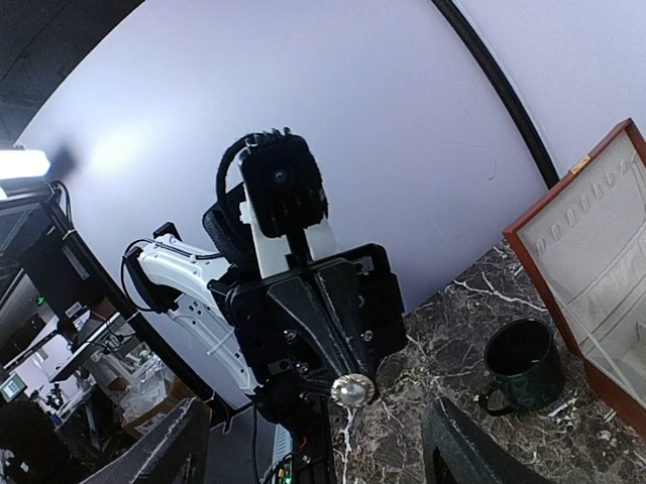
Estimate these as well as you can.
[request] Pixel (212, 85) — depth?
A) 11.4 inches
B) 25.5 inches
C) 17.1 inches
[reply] B
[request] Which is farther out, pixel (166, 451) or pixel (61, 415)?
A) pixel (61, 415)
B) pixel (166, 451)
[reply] A
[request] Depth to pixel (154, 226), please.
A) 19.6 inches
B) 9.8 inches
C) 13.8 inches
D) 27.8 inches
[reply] D
